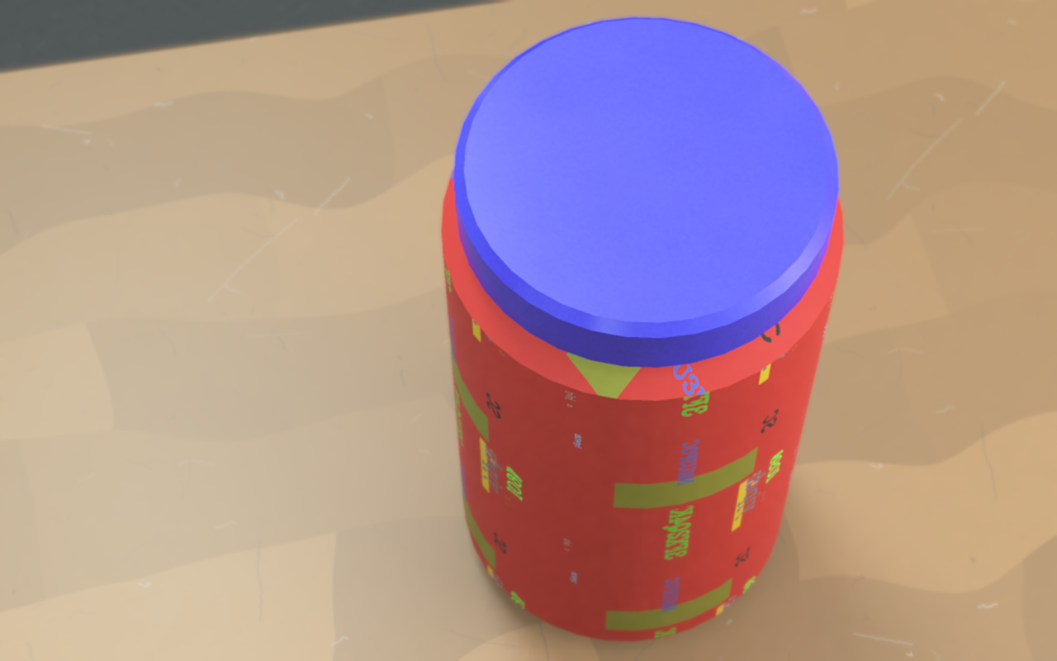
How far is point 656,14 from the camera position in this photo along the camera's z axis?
594mm

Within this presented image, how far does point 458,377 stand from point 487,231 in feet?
0.20

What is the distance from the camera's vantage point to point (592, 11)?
59.4 centimetres

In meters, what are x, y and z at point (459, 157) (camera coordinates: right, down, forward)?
(-0.013, -0.032, 0.394)

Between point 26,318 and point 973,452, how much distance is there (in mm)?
244

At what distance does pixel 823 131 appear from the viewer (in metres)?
0.40

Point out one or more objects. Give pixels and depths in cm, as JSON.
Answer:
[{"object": "jar", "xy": [636, 318], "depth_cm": 37.5}]

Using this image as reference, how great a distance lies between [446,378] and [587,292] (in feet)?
0.54

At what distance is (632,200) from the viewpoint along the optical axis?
0.39 metres

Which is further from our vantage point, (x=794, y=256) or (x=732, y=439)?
(x=732, y=439)

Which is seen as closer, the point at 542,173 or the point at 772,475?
the point at 542,173

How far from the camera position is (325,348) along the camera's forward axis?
1.777 feet

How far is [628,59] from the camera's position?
0.40 meters

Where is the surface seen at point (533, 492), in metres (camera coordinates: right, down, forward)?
(0.001, 0.034, 0.439)

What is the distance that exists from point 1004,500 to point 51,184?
0.860ft

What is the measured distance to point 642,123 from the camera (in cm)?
39.6

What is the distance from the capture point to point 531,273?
1.246ft

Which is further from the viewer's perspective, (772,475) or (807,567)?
(807,567)
